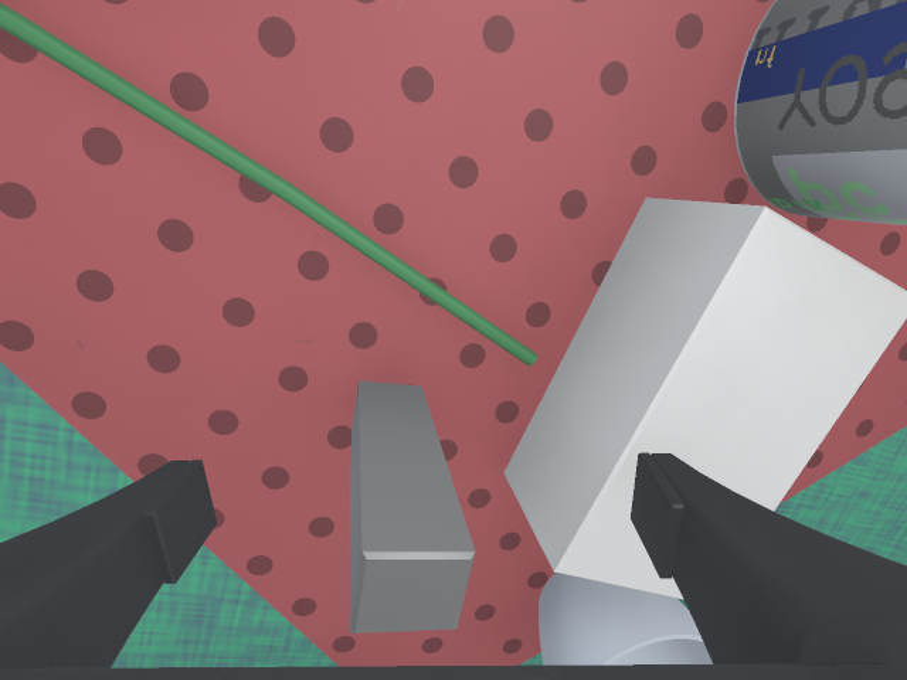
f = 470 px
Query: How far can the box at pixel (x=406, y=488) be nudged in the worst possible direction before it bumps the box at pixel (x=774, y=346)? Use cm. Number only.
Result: 3.3
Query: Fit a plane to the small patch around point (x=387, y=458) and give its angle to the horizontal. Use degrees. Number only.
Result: 90
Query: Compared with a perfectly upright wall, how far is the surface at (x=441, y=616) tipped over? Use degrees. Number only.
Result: 90
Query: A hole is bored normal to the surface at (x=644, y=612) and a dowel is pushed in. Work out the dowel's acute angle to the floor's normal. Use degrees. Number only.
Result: 85
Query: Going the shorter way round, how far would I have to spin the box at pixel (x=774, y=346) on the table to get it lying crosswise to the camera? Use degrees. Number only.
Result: 66
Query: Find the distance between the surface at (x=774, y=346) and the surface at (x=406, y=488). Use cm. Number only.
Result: 8.5
